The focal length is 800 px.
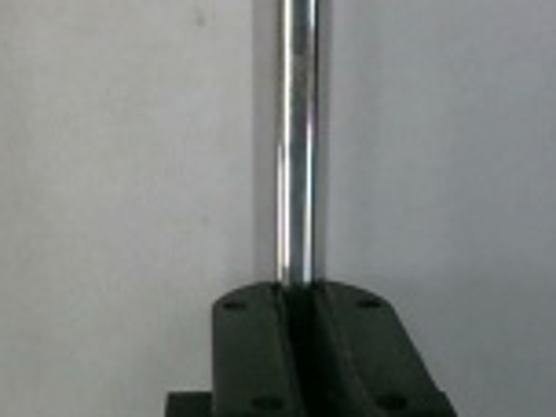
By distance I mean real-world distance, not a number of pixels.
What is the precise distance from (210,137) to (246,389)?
0.04 meters

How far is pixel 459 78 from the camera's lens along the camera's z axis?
0.11 meters

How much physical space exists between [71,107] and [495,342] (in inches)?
2.62

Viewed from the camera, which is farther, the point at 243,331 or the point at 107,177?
the point at 107,177

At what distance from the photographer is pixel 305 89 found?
0.357 feet

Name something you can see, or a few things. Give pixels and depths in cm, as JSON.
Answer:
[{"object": "thin steel rod", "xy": [298, 74], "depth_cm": 10.9}]

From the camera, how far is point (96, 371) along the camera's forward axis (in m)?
0.11

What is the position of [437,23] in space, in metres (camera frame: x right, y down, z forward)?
(0.021, -0.024, 0.109)

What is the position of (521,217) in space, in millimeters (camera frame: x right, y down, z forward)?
(33, 1, 110)

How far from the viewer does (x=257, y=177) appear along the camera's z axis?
0.358 ft

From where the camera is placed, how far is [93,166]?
4.28 inches

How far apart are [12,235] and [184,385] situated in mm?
32

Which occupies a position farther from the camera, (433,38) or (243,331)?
(433,38)

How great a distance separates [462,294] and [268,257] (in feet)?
0.09

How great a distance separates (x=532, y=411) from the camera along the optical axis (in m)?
0.11

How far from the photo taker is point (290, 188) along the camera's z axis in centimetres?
10.9

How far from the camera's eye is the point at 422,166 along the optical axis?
0.11 metres
